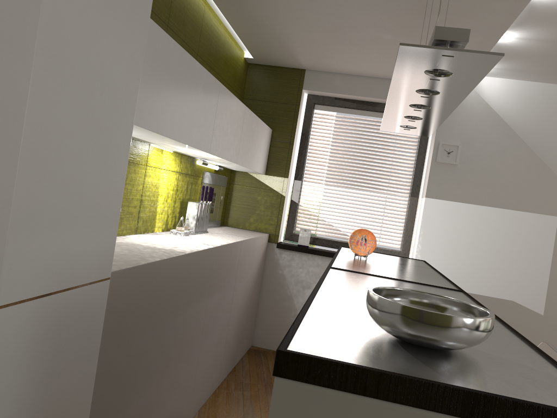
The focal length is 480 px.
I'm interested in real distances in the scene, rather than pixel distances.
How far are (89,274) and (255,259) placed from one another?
2650 mm

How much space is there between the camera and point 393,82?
2.02 meters

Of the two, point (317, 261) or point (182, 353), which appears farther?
point (317, 261)

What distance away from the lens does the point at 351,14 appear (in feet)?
10.2

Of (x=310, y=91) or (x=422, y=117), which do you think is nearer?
(x=422, y=117)

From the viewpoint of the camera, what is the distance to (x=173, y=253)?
2340 millimetres

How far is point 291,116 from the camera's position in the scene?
4.56 metres

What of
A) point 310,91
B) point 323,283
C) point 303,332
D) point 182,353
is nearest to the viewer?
point 303,332

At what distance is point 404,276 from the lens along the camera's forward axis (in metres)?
2.53

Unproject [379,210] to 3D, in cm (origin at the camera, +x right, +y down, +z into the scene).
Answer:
(97, 1, 461)

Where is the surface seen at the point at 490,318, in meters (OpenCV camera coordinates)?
(0.49, 0.25, 1.12)

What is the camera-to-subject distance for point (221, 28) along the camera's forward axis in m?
3.74

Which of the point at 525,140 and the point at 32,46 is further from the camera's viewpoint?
the point at 525,140

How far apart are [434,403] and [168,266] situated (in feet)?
4.99

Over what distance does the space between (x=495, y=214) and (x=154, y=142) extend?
2969mm

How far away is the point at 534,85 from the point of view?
13.5ft

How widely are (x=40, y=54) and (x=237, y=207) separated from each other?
3505mm

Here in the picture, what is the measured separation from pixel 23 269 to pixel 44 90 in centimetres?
45

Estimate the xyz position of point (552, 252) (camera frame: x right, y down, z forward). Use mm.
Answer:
(2315, 365, 4069)

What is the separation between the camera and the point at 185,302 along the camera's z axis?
2517 millimetres

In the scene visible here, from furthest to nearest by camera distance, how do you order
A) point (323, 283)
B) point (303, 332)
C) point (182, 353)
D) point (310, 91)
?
point (310, 91), point (182, 353), point (323, 283), point (303, 332)

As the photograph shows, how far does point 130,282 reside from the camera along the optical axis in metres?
1.85

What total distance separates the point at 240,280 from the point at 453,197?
200cm
